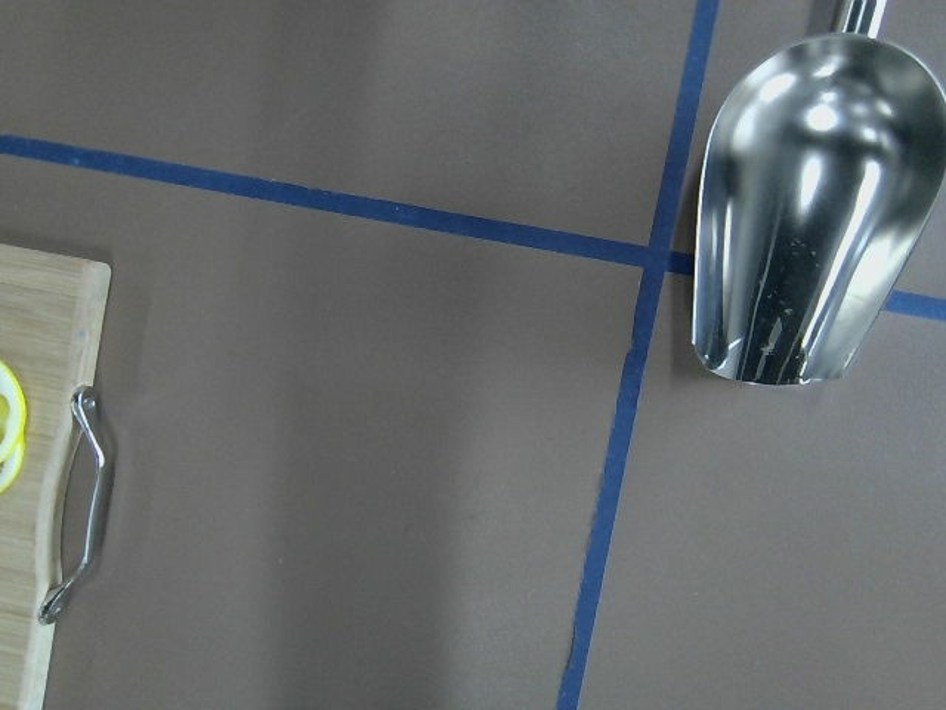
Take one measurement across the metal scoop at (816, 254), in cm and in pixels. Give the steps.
Real span ≈ 14.3 cm
Edge pixels: (808, 380), (832, 34)
Apparent span = sqrt((832 - 808)^2 + (380 - 34)^2) = 347 px
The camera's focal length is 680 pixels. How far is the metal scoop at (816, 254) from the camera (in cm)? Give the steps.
Depth = focal length * real span / apparent span = 680 * 14.3 / 347 = 28.0 cm
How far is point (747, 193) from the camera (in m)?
0.29
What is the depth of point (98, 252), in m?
0.34
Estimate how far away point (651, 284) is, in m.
0.32
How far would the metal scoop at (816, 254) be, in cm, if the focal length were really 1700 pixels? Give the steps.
Depth = focal length * real span / apparent span = 1700 * 14.3 / 347 = 70.1 cm
